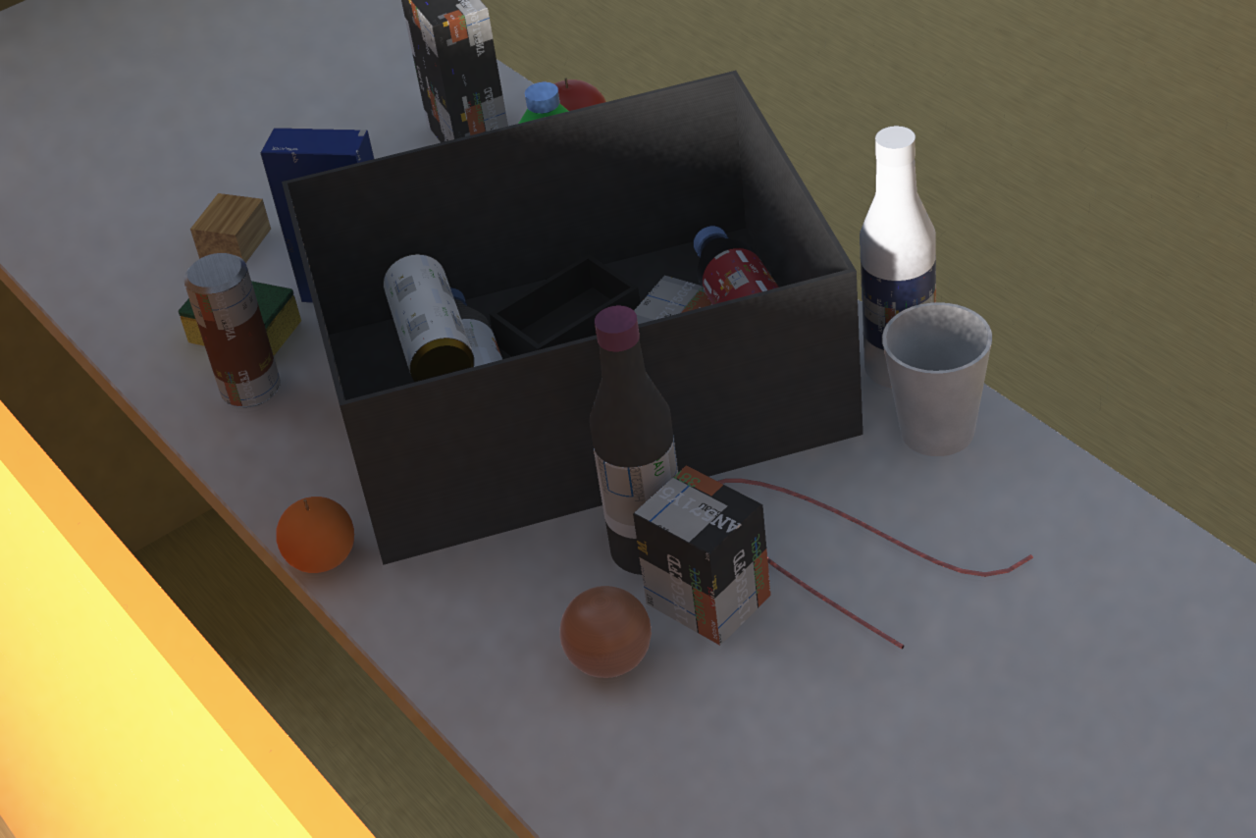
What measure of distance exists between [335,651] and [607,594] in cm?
127.1

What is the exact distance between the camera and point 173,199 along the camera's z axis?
2005mm

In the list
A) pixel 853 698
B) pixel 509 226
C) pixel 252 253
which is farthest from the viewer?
pixel 252 253

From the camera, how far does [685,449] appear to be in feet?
5.289

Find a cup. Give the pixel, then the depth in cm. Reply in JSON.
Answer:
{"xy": [937, 396], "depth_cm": 157.2}

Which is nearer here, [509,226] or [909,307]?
[909,307]

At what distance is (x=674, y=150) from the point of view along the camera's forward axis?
1791 millimetres

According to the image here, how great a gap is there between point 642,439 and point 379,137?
696mm

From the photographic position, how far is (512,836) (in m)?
2.420

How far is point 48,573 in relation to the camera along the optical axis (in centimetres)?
110.6

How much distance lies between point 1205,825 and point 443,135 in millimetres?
1027

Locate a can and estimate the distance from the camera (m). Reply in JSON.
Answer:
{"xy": [233, 330], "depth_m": 1.700}

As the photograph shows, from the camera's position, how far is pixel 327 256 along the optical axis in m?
1.764

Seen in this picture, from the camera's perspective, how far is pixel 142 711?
42.20 inches

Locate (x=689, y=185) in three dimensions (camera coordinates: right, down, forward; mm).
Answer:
(55, -208, 1820)

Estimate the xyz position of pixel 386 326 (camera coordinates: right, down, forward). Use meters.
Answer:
(-0.216, -0.083, 1.819)

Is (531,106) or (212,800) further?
(531,106)

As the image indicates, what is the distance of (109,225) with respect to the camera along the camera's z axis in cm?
198.5

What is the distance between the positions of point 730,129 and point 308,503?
1.676 ft
